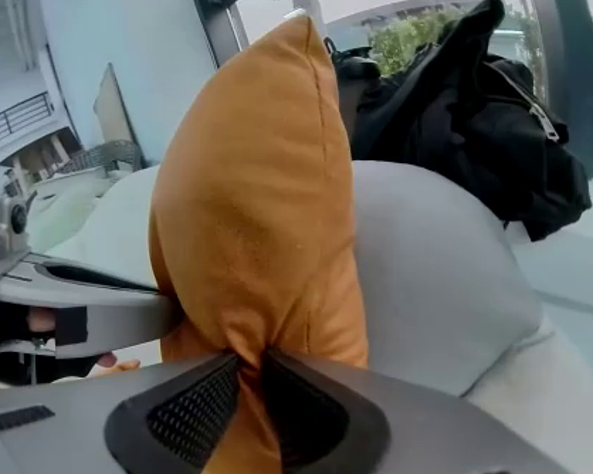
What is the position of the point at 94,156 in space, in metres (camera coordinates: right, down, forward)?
(-0.788, -0.335, 0.588)

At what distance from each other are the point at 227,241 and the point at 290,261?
0.032 m

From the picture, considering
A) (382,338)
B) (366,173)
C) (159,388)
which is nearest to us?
(159,388)

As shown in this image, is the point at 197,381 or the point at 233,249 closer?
the point at 197,381

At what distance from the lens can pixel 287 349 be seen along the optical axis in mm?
105

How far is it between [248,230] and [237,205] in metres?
0.013

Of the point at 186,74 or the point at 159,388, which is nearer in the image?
the point at 159,388

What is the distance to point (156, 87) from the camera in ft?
1.516

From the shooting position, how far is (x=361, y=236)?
0.181 metres

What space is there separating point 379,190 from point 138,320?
20.1cm

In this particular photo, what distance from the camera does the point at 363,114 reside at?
274mm

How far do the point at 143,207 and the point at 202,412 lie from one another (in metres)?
0.339

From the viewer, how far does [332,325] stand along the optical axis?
11.3cm

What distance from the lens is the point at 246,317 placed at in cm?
10.1

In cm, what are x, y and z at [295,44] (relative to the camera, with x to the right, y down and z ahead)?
(0.4, -10.9, 9.9)

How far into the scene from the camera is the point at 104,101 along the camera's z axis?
2.304ft

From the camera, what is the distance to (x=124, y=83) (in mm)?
530

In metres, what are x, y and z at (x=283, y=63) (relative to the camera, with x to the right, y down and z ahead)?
(-0.003, -0.095, 0.099)

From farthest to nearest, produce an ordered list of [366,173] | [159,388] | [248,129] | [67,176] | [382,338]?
[67,176]
[366,173]
[382,338]
[248,129]
[159,388]

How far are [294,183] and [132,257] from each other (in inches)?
12.80

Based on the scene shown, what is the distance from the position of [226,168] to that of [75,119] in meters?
3.015

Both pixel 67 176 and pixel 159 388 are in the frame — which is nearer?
pixel 159 388

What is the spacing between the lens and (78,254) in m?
0.282
